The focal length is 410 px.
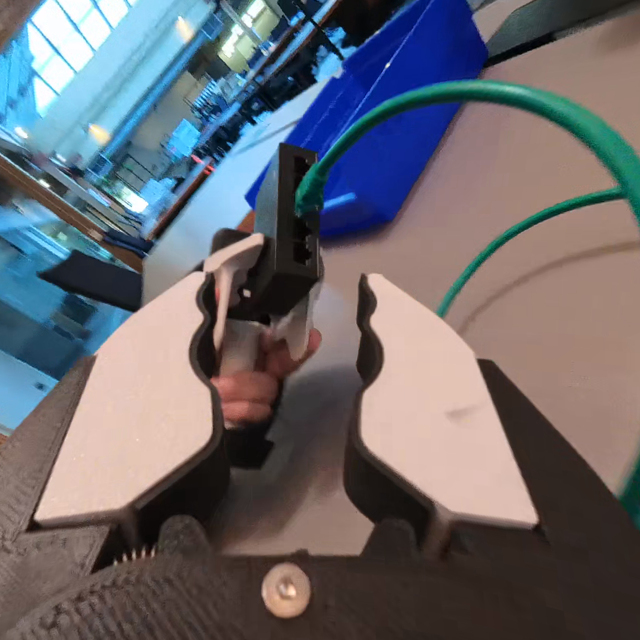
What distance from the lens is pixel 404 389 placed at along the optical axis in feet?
0.283

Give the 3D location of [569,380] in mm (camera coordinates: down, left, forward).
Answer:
(28, -118, 210)

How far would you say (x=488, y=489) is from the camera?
0.069 metres

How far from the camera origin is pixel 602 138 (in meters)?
0.095

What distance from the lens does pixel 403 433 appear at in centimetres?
7.7

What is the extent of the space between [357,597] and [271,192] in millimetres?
206

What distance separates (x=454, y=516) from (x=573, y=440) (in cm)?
15.8

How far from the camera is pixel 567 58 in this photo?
1.252 ft

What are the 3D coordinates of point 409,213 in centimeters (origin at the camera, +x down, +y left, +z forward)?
(-11.0, -8.8, 41.9)

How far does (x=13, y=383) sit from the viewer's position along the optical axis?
4469 millimetres

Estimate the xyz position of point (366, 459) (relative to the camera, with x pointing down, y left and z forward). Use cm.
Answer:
(2.4, -0.7, 7.3)

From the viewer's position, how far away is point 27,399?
442.5 cm

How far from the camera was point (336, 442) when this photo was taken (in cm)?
29.7

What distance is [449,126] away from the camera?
1.544 feet
